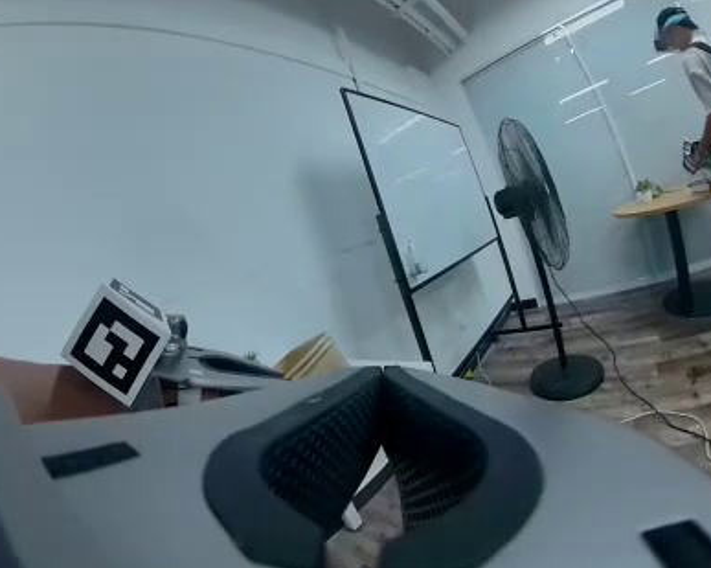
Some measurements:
> does the surface at [509, 17] sit closer to the lens than the surface at [379, 478] does
Yes or no?
no
> How far from the camera would you say the surface at [230, 111] is (centimetres)? Just the number.
97.1
> If I'm looking through this camera, how far away is the surface at [215, 377] (centimetres)? Just the number.
23.4
> Which one's nearer, the surface at [208, 195] or the surface at [416, 133]?
surface at [208, 195]
> How far does the camera sit from the surface at [173, 155] (centimetres)? Just the number.
82.4
